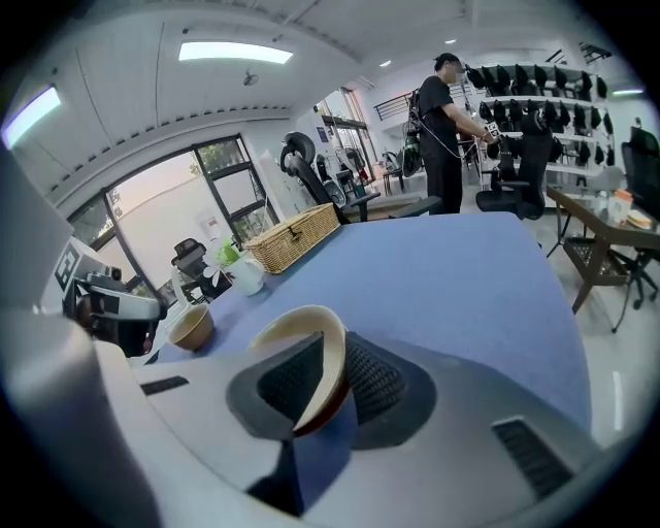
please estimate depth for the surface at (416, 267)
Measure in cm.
23.7 centimeters.
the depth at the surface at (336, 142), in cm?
445.1 centimeters.
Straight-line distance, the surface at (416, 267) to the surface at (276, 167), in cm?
290.4 centimeters.
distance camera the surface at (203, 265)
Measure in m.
1.676 meters.
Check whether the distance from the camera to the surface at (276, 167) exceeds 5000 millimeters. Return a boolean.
False
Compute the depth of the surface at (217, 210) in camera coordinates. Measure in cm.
237.0 centimeters.
